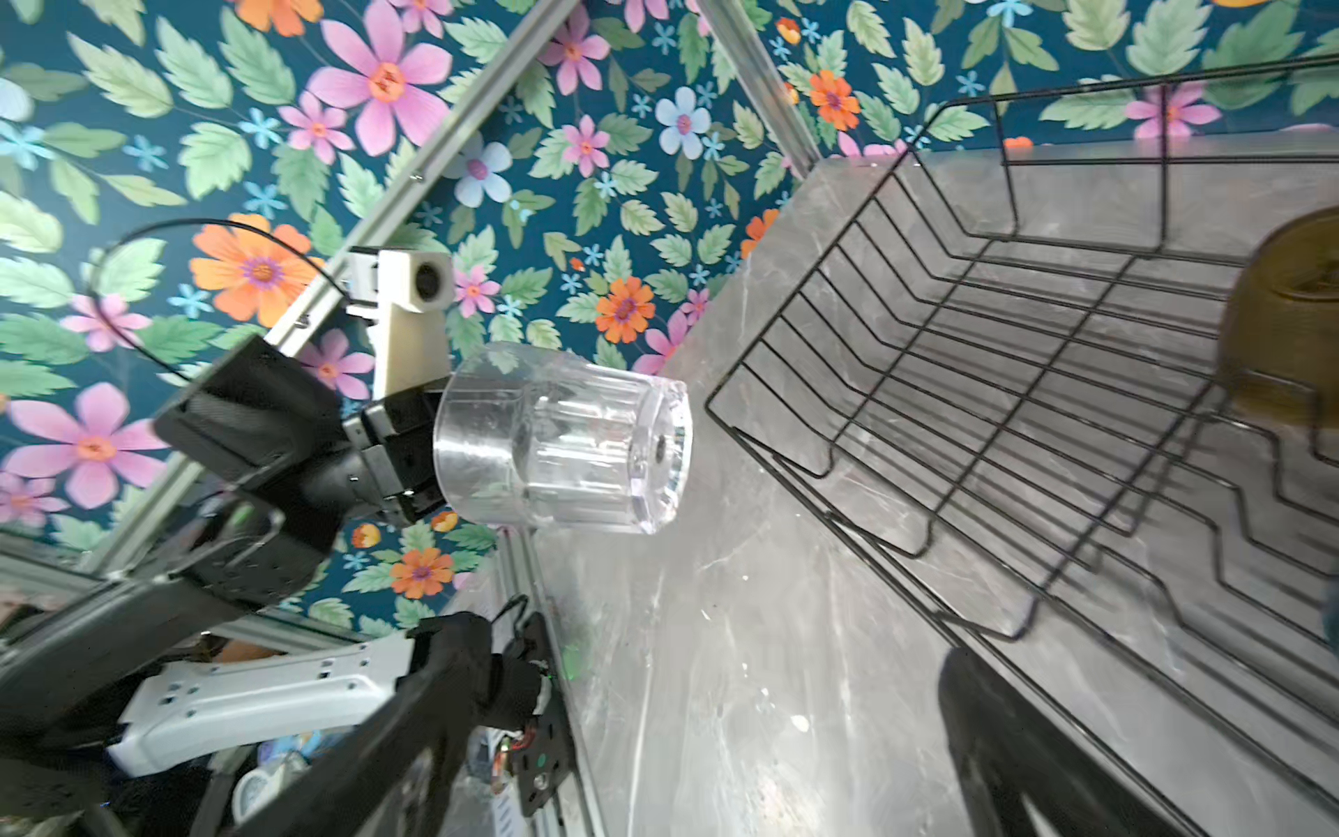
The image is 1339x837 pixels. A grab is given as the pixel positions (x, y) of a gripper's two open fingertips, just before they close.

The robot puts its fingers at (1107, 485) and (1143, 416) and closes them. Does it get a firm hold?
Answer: No

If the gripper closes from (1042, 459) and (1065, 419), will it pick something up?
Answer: No

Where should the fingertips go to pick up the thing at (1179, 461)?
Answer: [[1112, 467], [1133, 430]]

